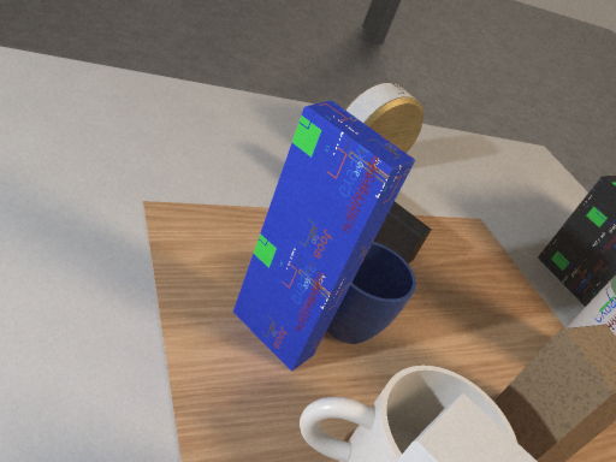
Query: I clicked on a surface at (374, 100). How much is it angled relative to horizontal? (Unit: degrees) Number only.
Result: 39
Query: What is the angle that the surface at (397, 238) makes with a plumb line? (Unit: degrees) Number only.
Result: 0
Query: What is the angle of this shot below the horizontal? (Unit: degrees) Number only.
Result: 37
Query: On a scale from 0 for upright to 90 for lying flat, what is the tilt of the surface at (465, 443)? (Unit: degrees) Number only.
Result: 90
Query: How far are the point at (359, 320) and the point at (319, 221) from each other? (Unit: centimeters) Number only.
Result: 9
